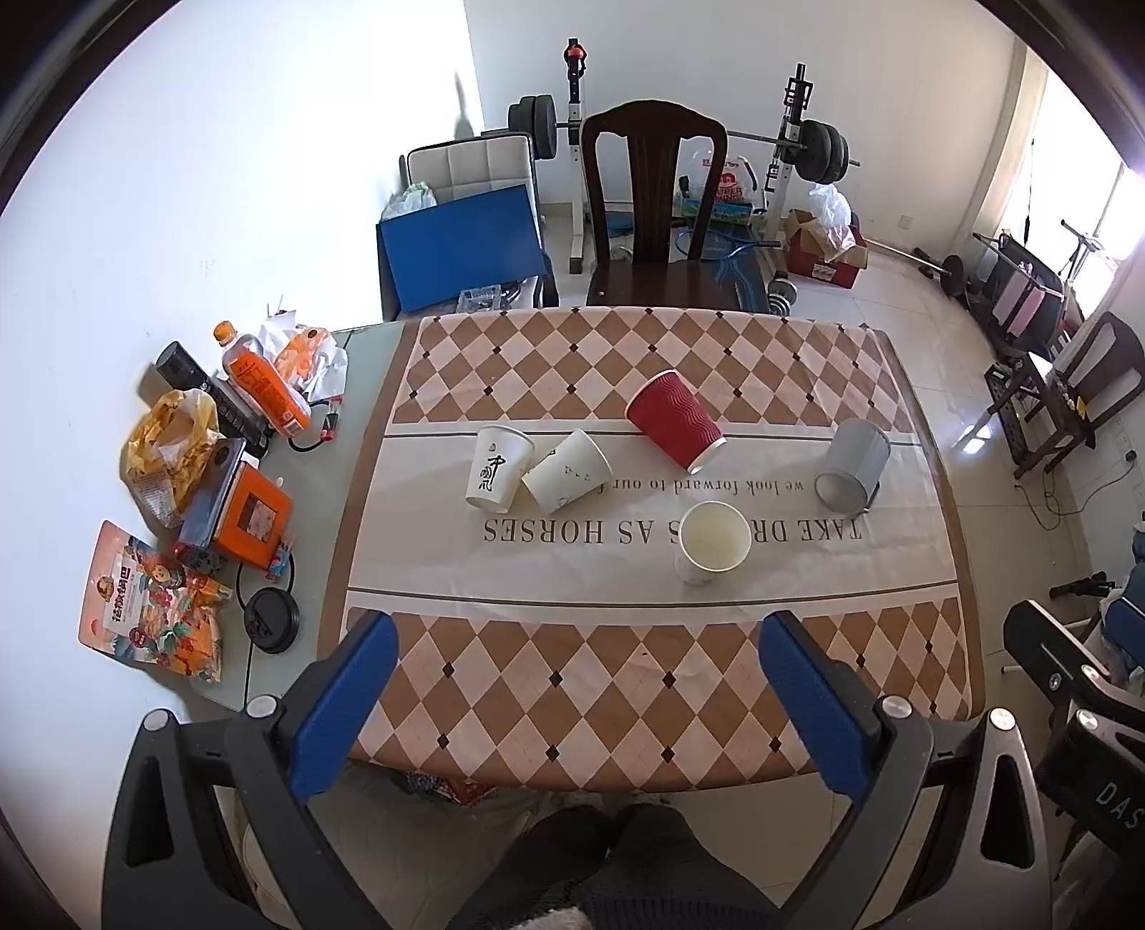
Question: If motion from the grey mug's position to the orange bottle located at 262,383's position continued one more equal step, would it end up to the right or left of the orange bottle located at 262,383?
A. left
B. right
Answer: A

Question: Is a left pan the correct fix for the grey mug being off-centre?
A. yes
B. no
Answer: B

Question: Hauling the red ribbed cup over to the black lid, which side of the red ribbed cup is the trailing side, right or left?
A. left
B. right
Answer: B

Question: In the camera view, does sliding the orange bottle located at 262,383 away from the red ribbed cup mean moving it left or right?
A. left
B. right
Answer: A

Question: If the black lid were pushed a little toward the left edge of the frame, would it get farther from the centre?
A. no
B. yes
Answer: B

